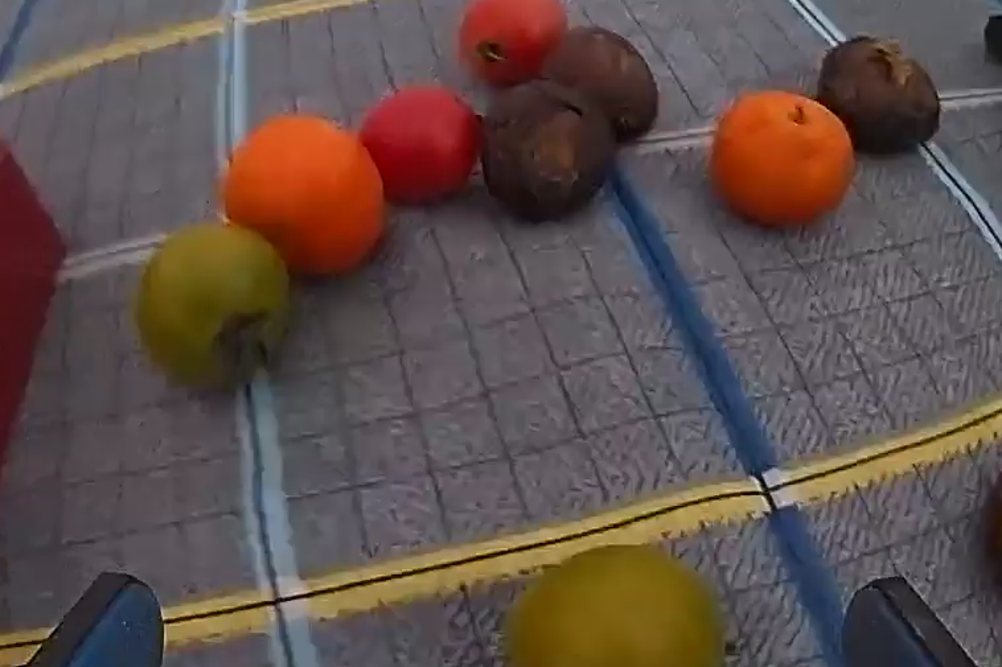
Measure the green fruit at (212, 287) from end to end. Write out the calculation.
Real size ≈ 3.6 cm
Edge pixels: (212, 223), (212, 386)
Apparent size = 386 − 223 = 163 px
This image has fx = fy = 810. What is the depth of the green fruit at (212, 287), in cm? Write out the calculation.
Distance = focal length × real size / apparent size = 810 × 3.6 / 163 = 17.9 cm
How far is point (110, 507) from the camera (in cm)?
16.7
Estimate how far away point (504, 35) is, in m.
0.225
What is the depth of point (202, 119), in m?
0.244
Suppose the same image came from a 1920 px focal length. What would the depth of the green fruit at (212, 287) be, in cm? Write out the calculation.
Distance = focal length × real size / apparent size = 1920 × 3.6 / 163 = 42.4 cm
